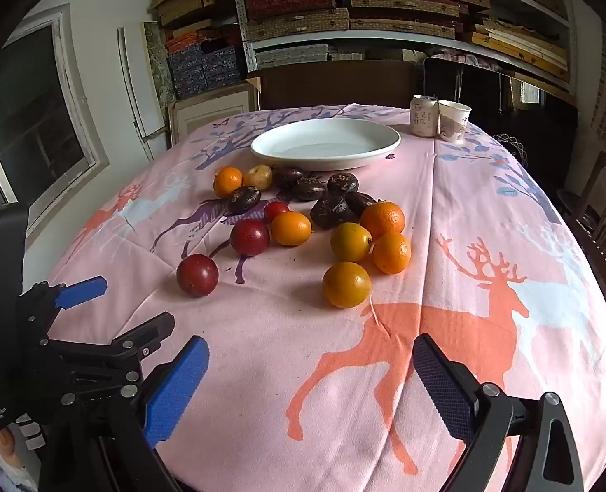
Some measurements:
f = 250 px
Compute the norm of the vector from the surface at (174, 140) to the surface at (95, 303).
Options: 16.4 cm | 151.1 cm | 34.4 cm | 72.1 cm
-> 151.1 cm
Who's farther from the camera here, the surface at (183, 103) or the surface at (482, 294)?
Options: the surface at (482, 294) | the surface at (183, 103)
-> the surface at (183, 103)
What's the range from the camera to the surface at (174, 140)?
Options: 235.8 cm | 50.1 cm | 83.9 cm | 140.7 cm
-> 140.7 cm
By how much does the camera's distance to the surface at (241, 88) exceed its distance to the surface at (411, 246)?
Options: 307.7 cm | 170.8 cm | 52.7 cm | 94.9 cm
-> 94.9 cm
What's the camera depth reading for the surface at (370, 251)?
Options: 45.1 cm | 23.7 cm | 85.6 cm
-> 23.7 cm
Distance of the surface at (370, 251) relative to the surface at (241, 88)?
Options: 136.2 cm | 95.0 cm
-> 136.2 cm
Depth estimate for the surface at (95, 303), please.
Options: 23.8 cm | 14.3 cm | 39.6 cm | 8.5 cm
-> 23.8 cm
